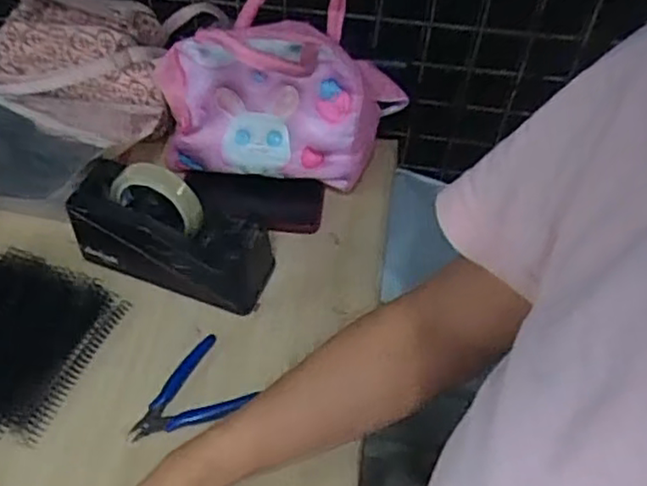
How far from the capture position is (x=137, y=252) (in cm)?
66.6

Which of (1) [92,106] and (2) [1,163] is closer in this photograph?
(2) [1,163]

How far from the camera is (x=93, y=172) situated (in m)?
0.689

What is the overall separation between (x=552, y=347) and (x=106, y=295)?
1.745 feet

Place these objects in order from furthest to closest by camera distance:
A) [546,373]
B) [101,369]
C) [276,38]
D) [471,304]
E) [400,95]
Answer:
[400,95]
[276,38]
[101,369]
[471,304]
[546,373]

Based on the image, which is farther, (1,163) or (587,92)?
(1,163)

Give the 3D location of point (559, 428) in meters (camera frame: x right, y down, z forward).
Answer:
(0.076, 0.061, 0.228)

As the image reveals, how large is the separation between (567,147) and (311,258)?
48.8cm

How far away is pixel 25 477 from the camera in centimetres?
55.7

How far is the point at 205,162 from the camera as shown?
31.67 inches

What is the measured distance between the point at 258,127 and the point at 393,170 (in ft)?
0.818

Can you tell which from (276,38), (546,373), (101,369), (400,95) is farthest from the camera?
(400,95)

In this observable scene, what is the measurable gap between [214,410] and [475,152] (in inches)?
22.28

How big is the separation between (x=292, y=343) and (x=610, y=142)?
0.498 metres

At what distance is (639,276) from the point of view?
227 mm

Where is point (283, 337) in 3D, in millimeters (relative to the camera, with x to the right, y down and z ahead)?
(-44, 100, 705)

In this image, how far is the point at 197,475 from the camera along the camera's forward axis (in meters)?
0.431

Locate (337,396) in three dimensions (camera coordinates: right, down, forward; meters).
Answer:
(0.008, 0.101, 0.443)

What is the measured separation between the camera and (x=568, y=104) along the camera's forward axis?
0.881 feet

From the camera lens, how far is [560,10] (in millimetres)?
795

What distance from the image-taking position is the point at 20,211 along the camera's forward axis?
2.511 feet

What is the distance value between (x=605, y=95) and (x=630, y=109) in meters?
0.013

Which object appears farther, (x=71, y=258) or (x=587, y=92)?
(x=71, y=258)
